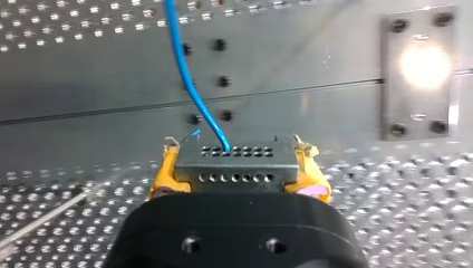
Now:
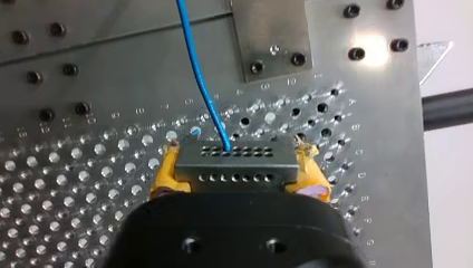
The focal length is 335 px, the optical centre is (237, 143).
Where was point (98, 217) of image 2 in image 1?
hidden
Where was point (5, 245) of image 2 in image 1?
hidden
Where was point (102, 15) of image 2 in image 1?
[261, 73]
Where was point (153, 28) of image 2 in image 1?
[305, 88]
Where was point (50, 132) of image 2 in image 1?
hidden
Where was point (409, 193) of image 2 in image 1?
out of view
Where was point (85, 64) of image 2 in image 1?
[239, 112]
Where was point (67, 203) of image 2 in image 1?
hidden
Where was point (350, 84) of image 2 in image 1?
out of view
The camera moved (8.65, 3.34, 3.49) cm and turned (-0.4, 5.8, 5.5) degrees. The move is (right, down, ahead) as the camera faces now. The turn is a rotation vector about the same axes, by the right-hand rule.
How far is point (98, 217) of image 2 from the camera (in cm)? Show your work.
Same point in image 1: hidden, so can't triangulate
Depth: about 29.0 cm
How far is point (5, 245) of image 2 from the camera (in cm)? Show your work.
Same point in image 1: hidden, so can't triangulate
Depth: about 29.9 cm
